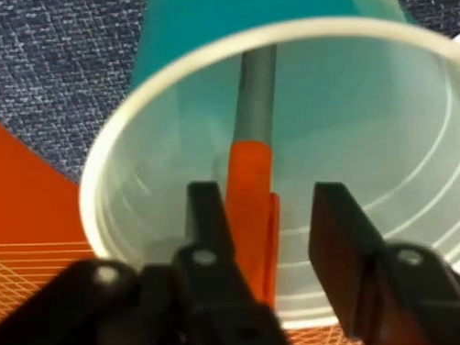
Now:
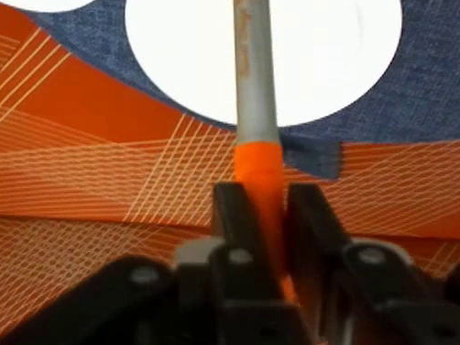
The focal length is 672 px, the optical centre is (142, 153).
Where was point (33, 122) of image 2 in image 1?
hidden
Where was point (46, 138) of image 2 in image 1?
hidden
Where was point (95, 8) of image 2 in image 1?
hidden
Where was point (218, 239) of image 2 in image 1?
on the gripper
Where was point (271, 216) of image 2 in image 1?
on the gripper
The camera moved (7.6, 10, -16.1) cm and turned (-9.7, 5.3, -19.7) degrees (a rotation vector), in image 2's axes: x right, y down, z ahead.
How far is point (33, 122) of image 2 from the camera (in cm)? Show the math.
Match in image 1: hidden, so can't triangulate
Depth by eye ≈ 100.3 cm
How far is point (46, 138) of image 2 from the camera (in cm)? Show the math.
Match in image 1: hidden, so can't triangulate
Depth by eye ≈ 102.3 cm
